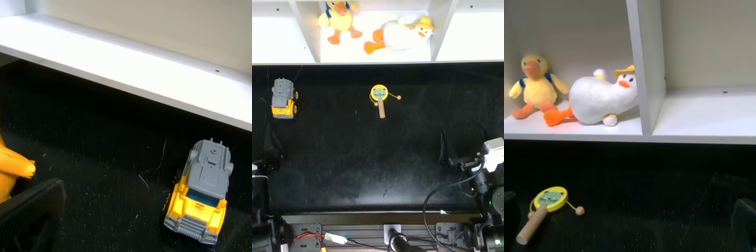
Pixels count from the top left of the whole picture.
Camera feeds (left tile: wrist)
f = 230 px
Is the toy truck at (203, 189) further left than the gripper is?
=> No
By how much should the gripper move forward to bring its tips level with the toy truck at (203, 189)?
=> 105mm
